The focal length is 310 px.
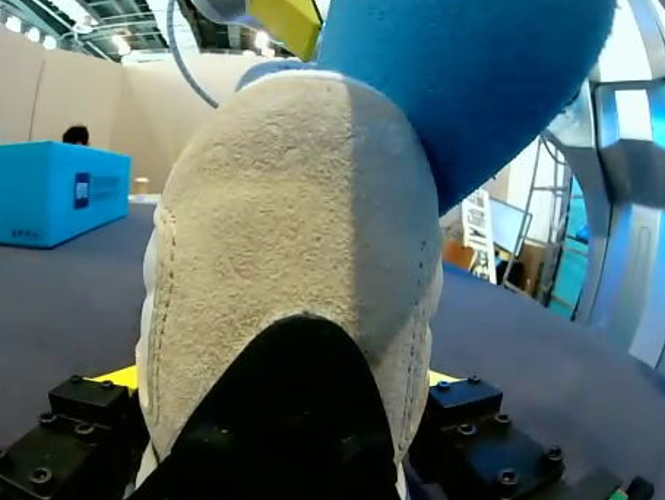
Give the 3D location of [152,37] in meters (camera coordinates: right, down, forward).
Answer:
(-2.707, -3.472, 3.459)

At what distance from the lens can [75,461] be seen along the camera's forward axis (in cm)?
3.3

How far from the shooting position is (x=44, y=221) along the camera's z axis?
256 millimetres

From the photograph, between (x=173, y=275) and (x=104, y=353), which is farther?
(x=104, y=353)

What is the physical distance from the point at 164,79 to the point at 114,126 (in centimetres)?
61.4

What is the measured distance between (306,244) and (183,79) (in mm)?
2699

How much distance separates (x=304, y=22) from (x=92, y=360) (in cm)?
18.9

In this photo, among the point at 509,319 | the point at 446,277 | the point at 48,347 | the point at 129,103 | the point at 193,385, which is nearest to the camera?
the point at 193,385

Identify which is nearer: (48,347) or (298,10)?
(298,10)

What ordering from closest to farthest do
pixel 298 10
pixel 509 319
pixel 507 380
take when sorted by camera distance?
pixel 298 10
pixel 507 380
pixel 509 319

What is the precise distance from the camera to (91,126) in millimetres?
1834

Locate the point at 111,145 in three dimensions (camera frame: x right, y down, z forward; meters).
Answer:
(-1.876, -0.926, 2.068)

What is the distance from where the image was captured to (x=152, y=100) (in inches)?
80.38

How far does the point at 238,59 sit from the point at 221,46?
270.7 centimetres

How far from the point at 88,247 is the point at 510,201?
11.123 ft

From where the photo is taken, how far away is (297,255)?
5.2 centimetres

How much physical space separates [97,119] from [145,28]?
9.563ft

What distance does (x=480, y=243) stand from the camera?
7.415 ft

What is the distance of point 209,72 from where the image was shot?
2.044m

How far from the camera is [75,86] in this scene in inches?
61.05

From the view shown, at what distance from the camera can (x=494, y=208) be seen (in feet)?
8.084

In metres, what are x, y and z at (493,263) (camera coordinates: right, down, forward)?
(1.280, 0.110, 2.210)

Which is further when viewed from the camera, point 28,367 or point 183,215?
point 28,367
